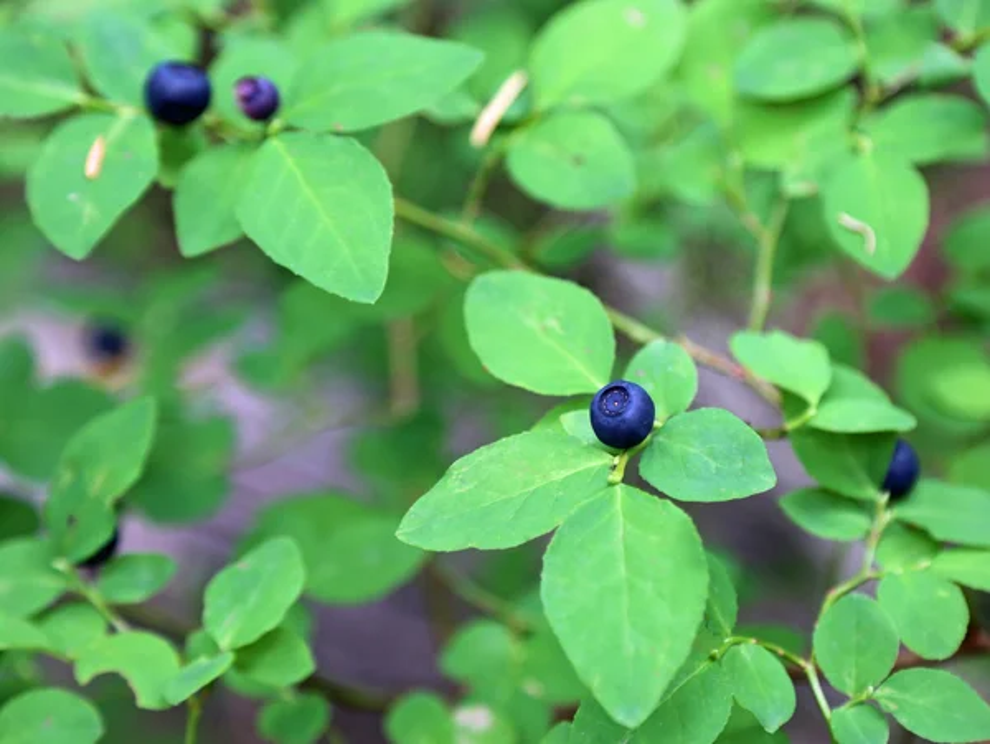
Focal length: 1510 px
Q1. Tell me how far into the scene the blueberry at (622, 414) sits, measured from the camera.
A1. 17.3 cm.

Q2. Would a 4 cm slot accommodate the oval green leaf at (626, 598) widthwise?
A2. Yes.

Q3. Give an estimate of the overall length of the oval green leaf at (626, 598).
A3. 2.5 cm.

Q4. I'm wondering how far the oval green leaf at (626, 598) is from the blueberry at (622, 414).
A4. 2.4 cm.

